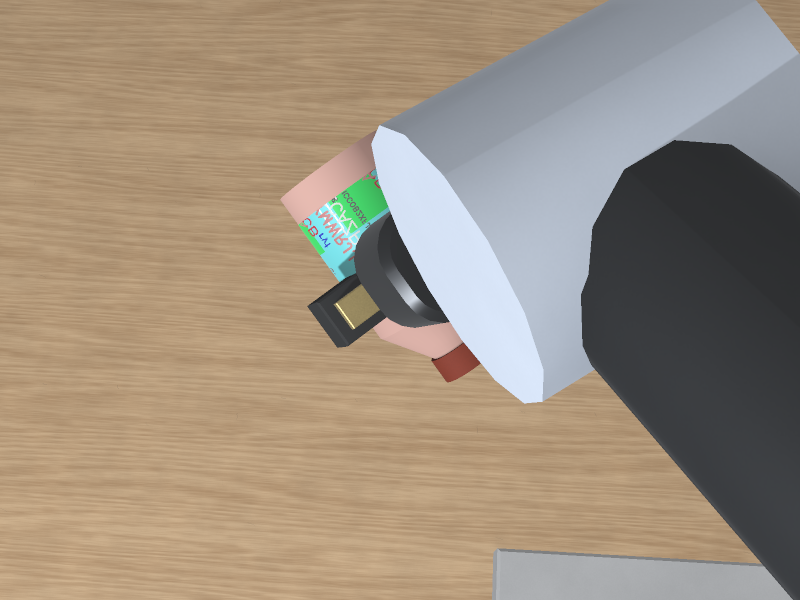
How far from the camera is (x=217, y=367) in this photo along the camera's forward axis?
4.998 ft

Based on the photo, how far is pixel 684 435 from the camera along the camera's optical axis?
0.246 meters

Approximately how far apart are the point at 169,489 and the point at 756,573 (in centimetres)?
95.6

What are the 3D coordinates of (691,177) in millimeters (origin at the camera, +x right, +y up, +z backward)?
(69, 29, -261)

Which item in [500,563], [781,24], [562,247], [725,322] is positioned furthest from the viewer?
[781,24]

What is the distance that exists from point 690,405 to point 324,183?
11.54 inches

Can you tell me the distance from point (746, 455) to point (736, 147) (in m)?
0.085

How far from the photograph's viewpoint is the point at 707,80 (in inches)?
10.80

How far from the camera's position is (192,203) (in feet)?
5.250

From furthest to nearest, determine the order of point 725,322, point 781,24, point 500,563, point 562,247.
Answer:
point 781,24, point 500,563, point 562,247, point 725,322

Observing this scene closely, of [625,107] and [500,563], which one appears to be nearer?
[625,107]

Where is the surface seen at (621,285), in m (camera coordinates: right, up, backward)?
(0.052, 0.003, -0.258)

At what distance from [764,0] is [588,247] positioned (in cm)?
161.6

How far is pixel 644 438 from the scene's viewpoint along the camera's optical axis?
150.1cm

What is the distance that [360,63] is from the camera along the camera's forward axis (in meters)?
1.677

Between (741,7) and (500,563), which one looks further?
(500,563)

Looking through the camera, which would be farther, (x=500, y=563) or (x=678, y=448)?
(x=500, y=563)

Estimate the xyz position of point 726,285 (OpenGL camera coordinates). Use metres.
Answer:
(0.072, 0.003, -0.240)

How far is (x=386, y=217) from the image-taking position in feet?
1.429

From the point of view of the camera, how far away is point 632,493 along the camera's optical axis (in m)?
1.477

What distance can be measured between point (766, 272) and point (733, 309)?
11 millimetres

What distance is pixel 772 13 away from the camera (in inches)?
67.56

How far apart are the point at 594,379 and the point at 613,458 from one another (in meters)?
0.112
